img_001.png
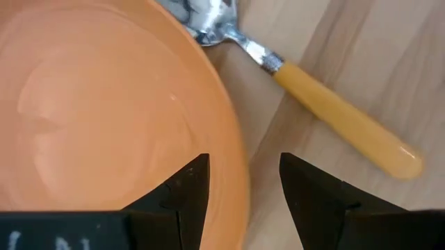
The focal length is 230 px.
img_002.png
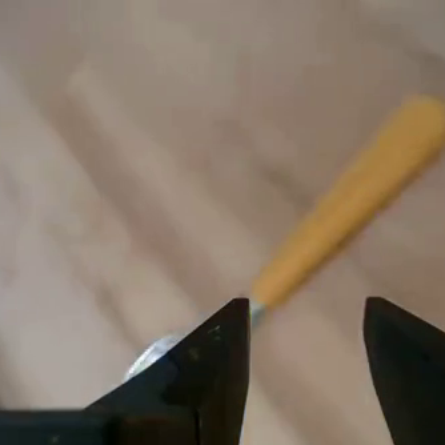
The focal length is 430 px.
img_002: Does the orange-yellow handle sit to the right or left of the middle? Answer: right
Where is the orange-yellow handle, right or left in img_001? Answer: right
